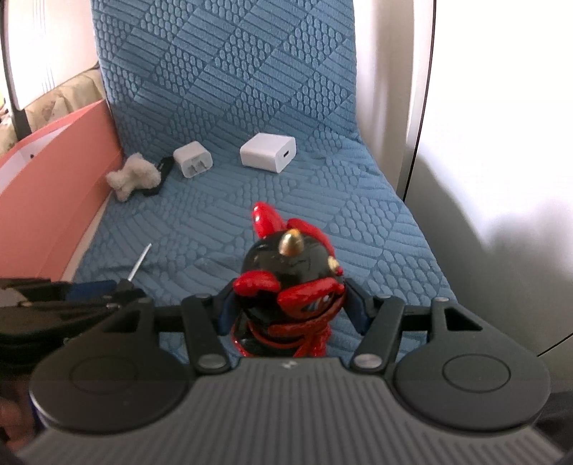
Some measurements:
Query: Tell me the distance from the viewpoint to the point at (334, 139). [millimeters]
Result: 364 mm.
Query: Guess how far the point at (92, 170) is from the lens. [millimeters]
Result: About 287 mm.
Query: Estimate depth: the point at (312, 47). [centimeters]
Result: 29.5 cm, roughly.
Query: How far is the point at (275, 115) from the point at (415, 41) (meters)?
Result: About 0.252 m.
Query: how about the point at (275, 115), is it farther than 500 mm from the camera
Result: No
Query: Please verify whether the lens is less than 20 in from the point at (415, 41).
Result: Yes
